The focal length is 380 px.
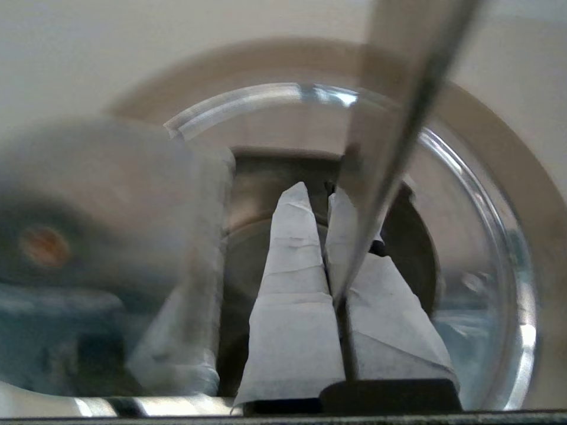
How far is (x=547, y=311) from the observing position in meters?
0.202

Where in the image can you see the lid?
(88, 236)

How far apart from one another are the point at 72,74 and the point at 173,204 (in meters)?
0.116

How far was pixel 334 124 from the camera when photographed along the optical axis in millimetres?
227

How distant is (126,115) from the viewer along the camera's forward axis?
0.224 m

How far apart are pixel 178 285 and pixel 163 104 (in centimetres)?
10.8

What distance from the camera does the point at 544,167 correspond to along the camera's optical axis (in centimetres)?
22.6

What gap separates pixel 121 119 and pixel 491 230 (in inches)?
8.73

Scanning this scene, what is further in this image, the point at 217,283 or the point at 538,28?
the point at 538,28

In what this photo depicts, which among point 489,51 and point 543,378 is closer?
point 543,378

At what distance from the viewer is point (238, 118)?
0.741ft

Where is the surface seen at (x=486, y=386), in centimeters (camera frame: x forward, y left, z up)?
(19.1, -10.4, -8.9)

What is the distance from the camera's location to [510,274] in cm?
20.7

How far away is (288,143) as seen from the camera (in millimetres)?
224

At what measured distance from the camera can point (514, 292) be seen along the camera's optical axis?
0.204 m

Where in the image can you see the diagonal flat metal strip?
(383, 154)

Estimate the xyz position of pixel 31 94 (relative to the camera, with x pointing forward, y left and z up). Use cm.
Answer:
(23.5, 15.5, 7.3)

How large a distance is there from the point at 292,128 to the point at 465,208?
0.111 meters
